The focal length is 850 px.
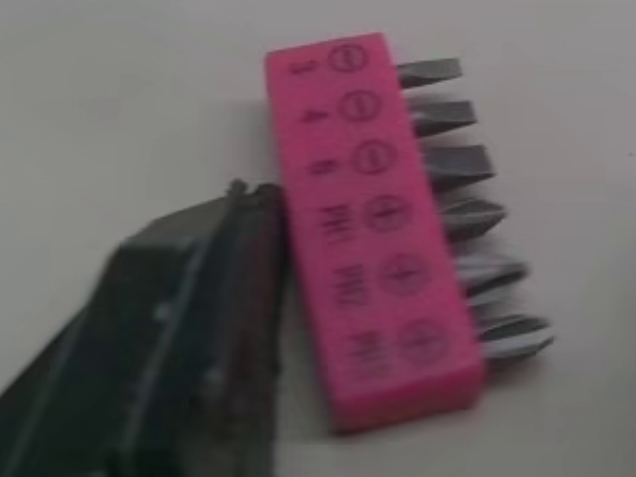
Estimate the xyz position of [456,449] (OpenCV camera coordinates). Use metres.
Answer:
(0.014, 0.022, 0.087)

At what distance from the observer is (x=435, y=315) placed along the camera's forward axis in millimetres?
83

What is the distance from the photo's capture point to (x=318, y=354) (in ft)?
0.303

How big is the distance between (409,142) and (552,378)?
3.0 cm

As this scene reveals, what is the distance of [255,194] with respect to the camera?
0.309 feet

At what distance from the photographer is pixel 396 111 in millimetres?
93

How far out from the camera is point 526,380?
89mm

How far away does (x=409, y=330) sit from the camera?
83 millimetres

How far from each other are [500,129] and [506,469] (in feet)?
0.134

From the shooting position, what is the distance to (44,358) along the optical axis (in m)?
0.069

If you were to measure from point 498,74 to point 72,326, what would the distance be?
0.206ft

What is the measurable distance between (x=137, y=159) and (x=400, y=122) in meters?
0.035

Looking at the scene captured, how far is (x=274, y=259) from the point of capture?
0.091m

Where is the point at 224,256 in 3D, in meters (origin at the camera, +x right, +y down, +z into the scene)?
(-0.008, 0.002, 0.073)

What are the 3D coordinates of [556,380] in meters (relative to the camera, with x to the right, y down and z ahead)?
(0.025, 0.015, 0.089)

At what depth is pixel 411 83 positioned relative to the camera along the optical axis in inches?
4.00
